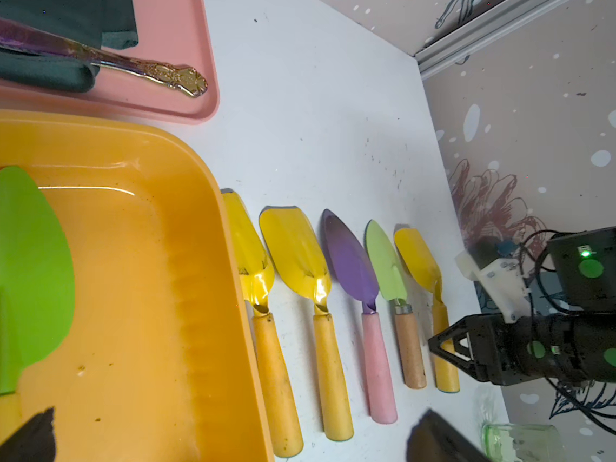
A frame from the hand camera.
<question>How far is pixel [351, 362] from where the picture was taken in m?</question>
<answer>0.394 metres</answer>
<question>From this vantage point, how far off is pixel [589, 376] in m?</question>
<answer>0.377 metres</answer>
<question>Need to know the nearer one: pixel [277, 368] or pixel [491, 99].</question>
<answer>Pixel [277, 368]</answer>
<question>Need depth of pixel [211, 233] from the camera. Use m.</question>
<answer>0.227 metres</answer>
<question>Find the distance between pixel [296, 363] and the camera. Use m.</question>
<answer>0.333 metres</answer>
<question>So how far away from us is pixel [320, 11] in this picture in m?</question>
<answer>0.518 metres</answer>
